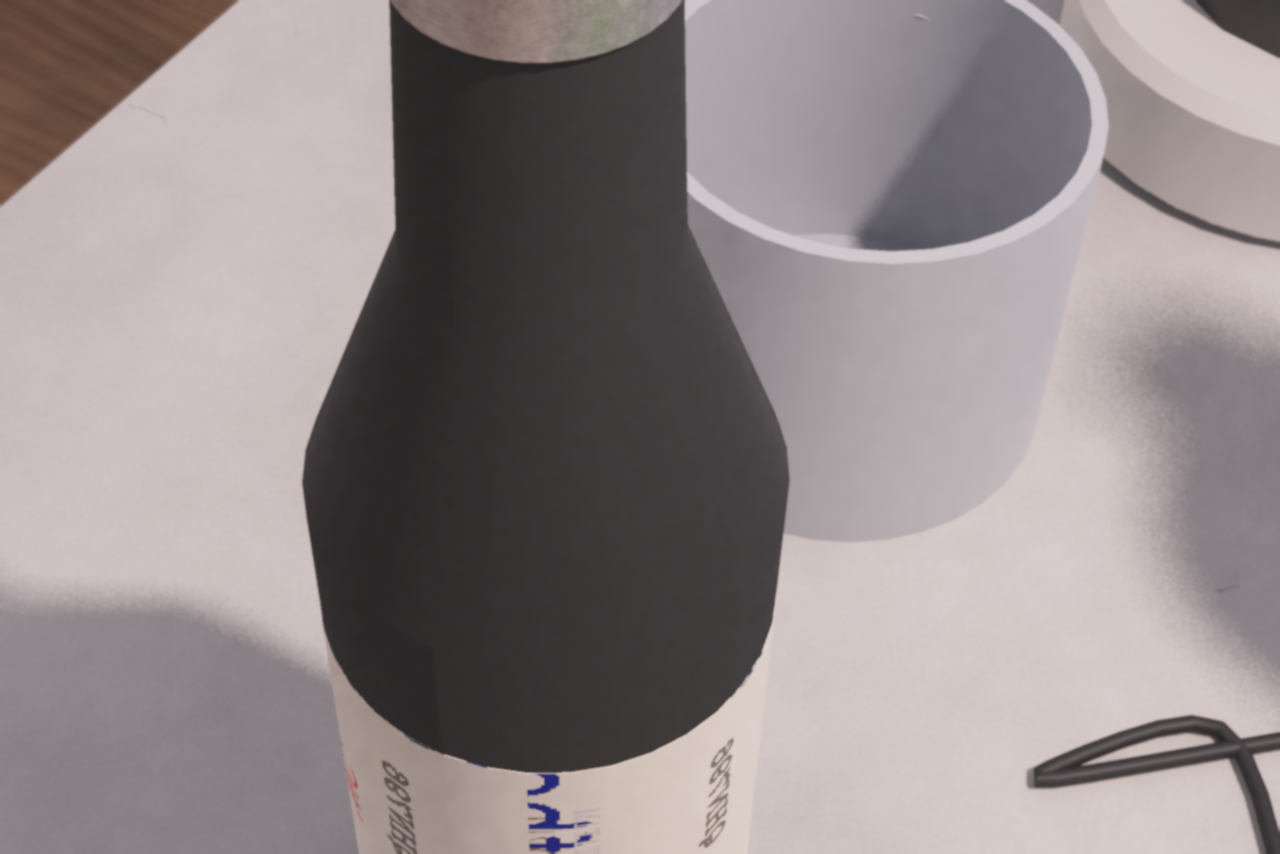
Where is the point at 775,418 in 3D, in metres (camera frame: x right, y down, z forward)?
(0.017, -0.001, 0.265)

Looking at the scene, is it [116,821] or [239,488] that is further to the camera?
[239,488]

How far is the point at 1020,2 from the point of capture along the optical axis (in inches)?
16.47

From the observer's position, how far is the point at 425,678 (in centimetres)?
25.1

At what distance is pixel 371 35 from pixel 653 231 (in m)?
0.329

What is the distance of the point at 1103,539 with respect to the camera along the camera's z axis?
0.432m

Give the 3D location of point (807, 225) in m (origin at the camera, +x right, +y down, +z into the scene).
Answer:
(0.038, -0.045, 0.480)

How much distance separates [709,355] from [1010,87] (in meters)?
0.213

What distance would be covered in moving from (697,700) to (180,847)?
15.7 cm

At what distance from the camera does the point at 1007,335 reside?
39.6 cm

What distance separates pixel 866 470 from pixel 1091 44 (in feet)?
0.455

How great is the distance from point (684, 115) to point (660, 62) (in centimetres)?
1.3

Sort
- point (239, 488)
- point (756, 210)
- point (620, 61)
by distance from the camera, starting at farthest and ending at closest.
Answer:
point (756, 210) → point (239, 488) → point (620, 61)

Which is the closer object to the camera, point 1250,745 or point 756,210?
point 1250,745

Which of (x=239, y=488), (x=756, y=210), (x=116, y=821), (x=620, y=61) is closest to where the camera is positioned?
(x=620, y=61)

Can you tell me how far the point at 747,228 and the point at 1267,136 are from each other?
151 mm

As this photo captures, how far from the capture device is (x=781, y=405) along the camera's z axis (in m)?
0.403

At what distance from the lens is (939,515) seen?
0.431 metres

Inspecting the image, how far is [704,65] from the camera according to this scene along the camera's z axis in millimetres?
428

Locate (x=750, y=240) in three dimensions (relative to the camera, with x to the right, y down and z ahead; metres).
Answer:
(0.020, -0.033, 0.376)

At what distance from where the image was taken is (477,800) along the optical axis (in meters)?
0.268

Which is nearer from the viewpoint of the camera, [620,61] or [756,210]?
[620,61]

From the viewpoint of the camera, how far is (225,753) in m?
0.395
